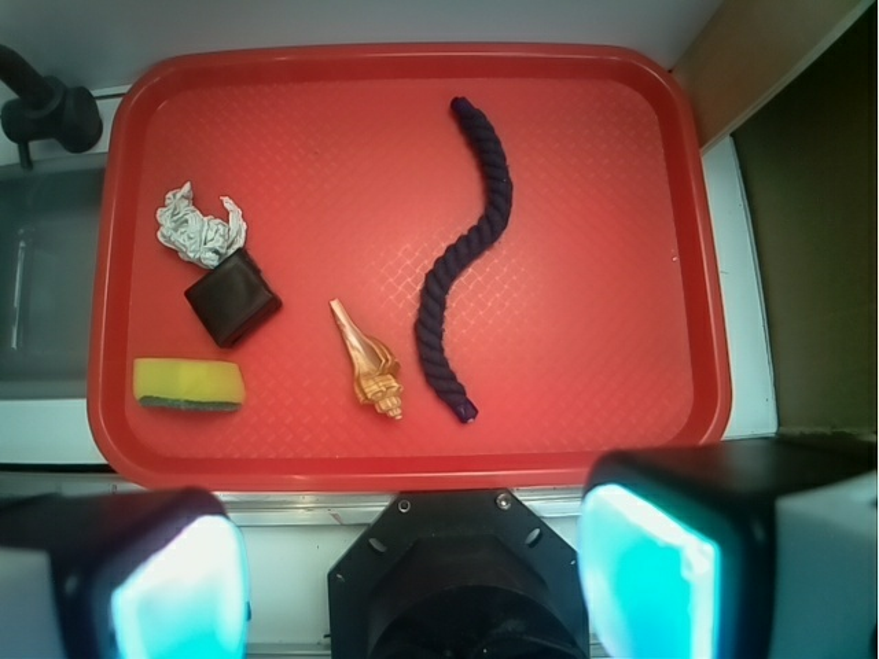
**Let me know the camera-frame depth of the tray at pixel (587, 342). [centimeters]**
29.3 centimeters

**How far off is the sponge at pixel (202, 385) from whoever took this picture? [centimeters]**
25.7 centimeters

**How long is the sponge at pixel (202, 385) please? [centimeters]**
6.4 centimeters

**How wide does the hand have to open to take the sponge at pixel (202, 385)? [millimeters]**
29 millimeters

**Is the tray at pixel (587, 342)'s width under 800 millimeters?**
yes

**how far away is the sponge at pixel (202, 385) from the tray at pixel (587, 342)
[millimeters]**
238 millimeters

